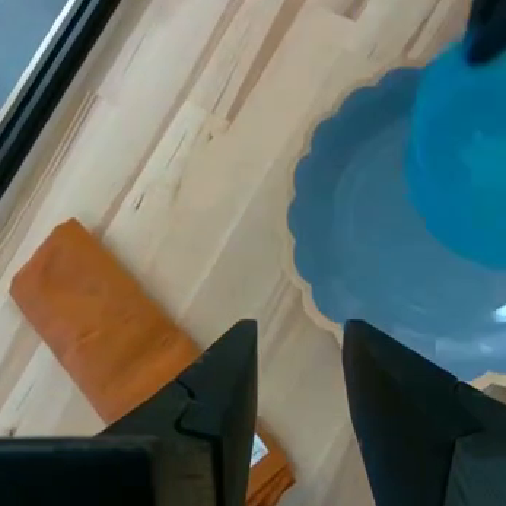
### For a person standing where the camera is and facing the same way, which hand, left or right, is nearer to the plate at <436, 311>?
Right.

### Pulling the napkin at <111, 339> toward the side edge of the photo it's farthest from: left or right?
Right.

